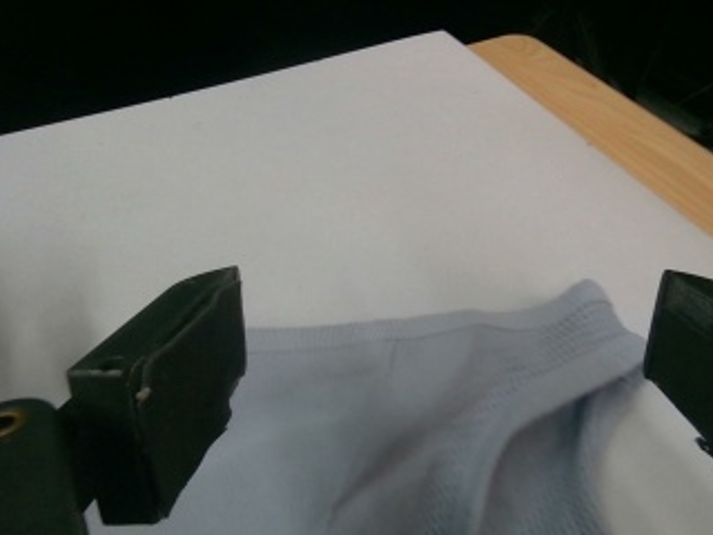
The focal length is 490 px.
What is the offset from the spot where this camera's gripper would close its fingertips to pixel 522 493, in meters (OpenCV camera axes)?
(0.042, 0.076, 0.059)

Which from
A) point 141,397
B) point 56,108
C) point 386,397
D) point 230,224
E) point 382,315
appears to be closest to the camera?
point 141,397

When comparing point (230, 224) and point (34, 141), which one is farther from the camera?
point (34, 141)

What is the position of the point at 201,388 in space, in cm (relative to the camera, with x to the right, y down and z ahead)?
(-2.4, 1.9, 7.8)

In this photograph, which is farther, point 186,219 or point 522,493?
point 186,219

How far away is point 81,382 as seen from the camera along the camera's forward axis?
6.3cm

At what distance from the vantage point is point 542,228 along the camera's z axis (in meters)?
0.277

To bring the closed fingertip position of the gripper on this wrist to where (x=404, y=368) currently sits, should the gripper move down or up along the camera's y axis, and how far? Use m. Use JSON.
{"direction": "down", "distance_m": 0.030}

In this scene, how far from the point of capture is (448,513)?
154 mm

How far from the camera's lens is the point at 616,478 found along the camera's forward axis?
0.609 feet

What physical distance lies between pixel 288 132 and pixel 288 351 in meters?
0.214

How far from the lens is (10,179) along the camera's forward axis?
1.079 ft

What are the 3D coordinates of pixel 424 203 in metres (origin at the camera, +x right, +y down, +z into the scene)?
(0.042, -0.039, 0.296)

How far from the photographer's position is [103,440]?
0.213 ft

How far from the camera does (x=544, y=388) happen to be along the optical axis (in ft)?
0.578

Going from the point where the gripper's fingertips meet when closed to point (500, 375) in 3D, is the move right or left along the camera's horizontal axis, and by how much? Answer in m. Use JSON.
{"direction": "right", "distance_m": 0.037}

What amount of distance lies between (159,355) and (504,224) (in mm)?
246

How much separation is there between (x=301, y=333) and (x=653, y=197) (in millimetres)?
241

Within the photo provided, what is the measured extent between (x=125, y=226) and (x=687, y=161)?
1.266 ft

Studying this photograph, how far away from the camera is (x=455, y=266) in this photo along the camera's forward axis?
0.864ft

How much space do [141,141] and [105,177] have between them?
0.131ft

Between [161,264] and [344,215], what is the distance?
0.347 feet

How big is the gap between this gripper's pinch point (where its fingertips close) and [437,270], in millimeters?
153

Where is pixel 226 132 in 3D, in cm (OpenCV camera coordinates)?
(-9.2, -9.7, 35.5)

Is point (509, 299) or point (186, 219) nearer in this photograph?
point (509, 299)

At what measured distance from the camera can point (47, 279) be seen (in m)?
0.273

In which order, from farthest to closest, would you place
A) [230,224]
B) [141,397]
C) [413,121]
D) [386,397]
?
[413,121], [230,224], [386,397], [141,397]
